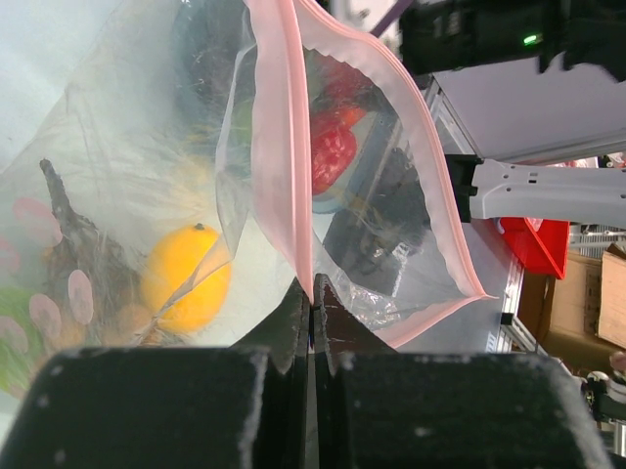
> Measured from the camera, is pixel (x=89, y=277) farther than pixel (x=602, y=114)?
No
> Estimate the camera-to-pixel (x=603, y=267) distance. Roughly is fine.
Approx. 116 cm
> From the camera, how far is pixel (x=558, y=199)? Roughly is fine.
Approx. 42 cm
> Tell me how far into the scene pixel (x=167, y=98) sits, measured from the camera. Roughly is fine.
Approx. 36 cm
